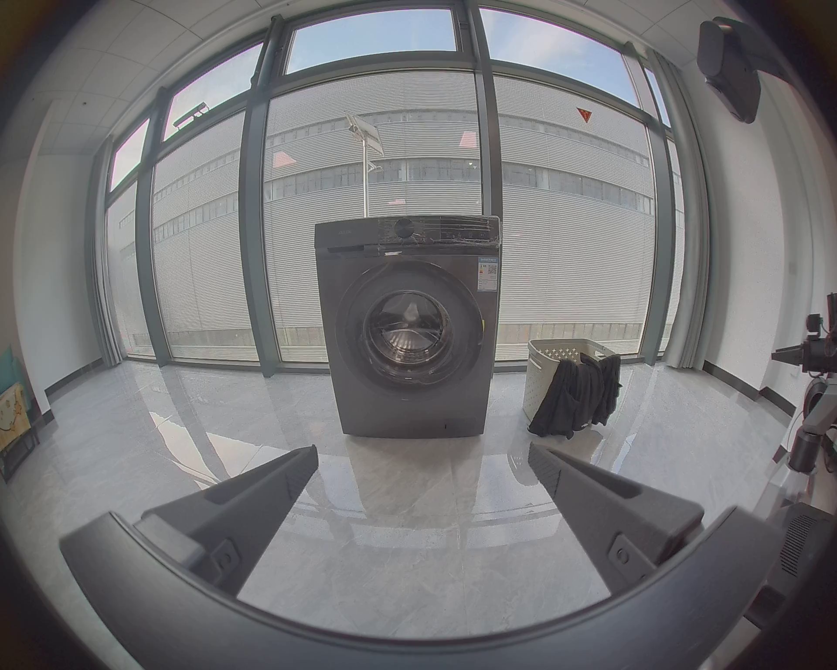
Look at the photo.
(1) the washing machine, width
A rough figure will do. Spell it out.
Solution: Five hundred fifty-eight millimetres.
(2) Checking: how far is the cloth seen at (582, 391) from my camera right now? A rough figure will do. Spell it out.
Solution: Seven hundred ten millimetres.
